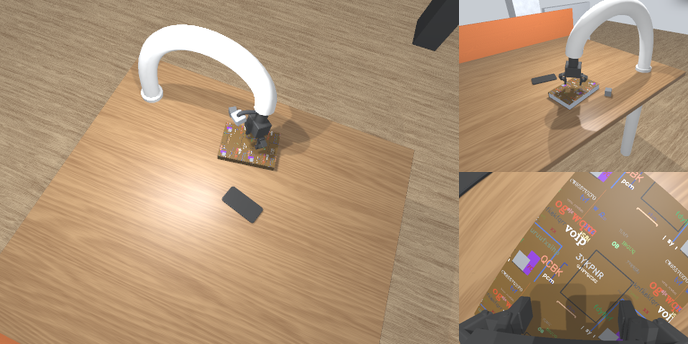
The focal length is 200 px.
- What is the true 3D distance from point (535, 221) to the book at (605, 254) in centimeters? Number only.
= 6.8
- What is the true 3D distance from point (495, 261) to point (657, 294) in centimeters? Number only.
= 17.6
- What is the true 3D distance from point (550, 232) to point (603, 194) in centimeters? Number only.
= 5.5
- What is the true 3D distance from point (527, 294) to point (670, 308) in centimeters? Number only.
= 13.0
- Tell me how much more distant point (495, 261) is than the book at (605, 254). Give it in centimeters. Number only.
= 5.7
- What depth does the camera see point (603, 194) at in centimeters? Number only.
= 15.8
